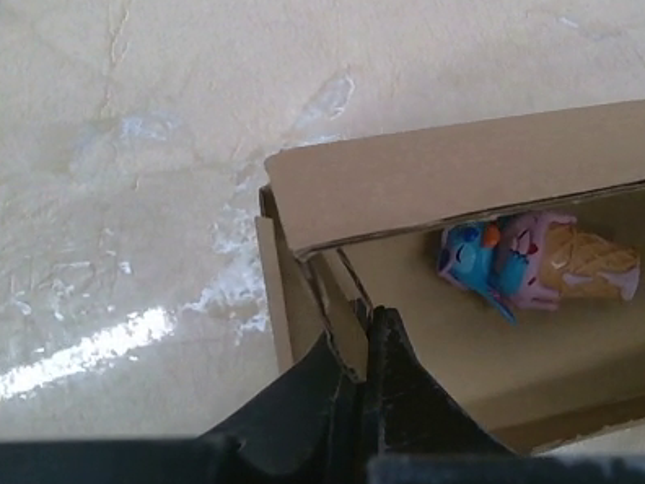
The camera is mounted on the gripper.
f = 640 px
| the surface at (637, 158) distance from the surface at (391, 198) | 48 millimetres |
| the surface at (92, 237) distance from the surface at (447, 256) | 141 millimetres |
| the surface at (101, 75) distance from the surface at (417, 222) | 210 millimetres |
| the surface at (637, 158) range from camera | 112 millimetres |
| farther one between the surface at (92, 237) and the surface at (417, 222) | the surface at (92, 237) |
| measured depth of the surface at (101, 75) | 274 millimetres |
| foreground pick, the surface at (391, 198) vs the surface at (447, 256) | the surface at (391, 198) |
| camera-to-surface at (69, 189) distance | 268 millimetres |
